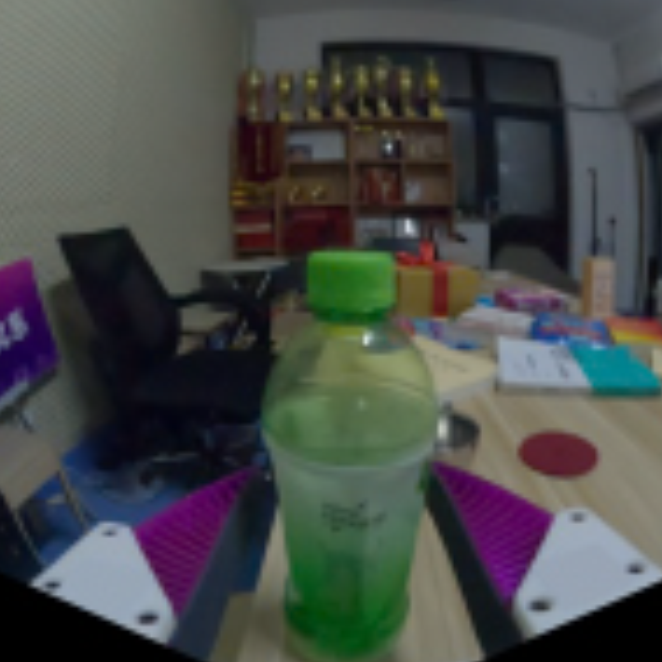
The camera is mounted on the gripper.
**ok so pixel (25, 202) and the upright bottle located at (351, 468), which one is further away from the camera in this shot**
pixel (25, 202)

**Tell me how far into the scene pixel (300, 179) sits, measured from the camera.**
121.8 in

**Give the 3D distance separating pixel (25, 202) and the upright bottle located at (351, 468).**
58.9 in

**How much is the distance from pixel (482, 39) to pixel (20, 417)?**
164.5 in

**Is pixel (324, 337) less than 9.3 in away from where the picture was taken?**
yes

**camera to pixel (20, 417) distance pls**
41.4 in

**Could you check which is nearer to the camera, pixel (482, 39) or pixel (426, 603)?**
pixel (426, 603)

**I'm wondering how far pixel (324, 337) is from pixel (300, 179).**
126.2 in

